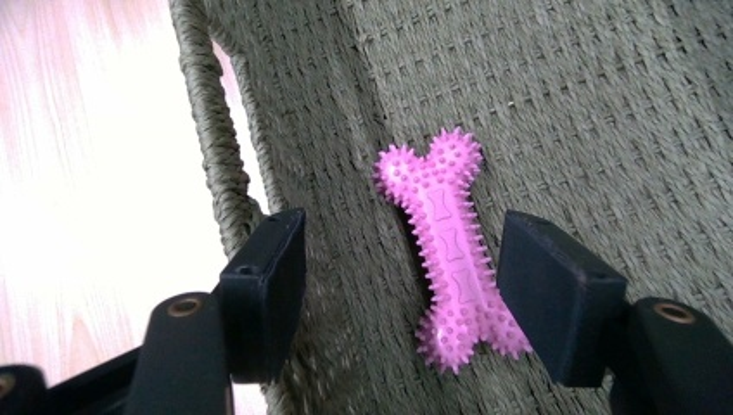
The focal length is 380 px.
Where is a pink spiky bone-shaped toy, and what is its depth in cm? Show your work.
Position in the image: (424, 184)
Opposite edges: (425, 156), (473, 344)
Size in the image = sqrt((473 - 425)**2 + (344 - 156)**2) = 194 px
Actual size ~ 9.4 cm
Depth = focal length * actual size / size in the image = 380 * 9.4 / 194 = 18.4 cm
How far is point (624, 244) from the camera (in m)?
0.199
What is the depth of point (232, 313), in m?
0.069
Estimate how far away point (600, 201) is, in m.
0.204
